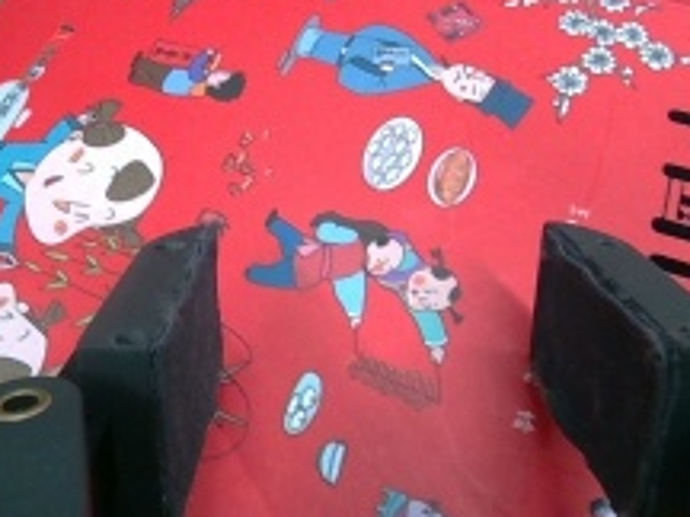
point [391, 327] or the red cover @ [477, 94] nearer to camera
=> point [391, 327]
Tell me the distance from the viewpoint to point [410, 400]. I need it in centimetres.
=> 10.8 cm
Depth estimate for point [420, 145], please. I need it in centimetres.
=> 13.1 cm
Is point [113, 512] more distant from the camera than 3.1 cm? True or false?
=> true
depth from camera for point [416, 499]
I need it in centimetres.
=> 10.1 cm
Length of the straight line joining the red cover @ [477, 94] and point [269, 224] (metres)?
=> 0.049 m
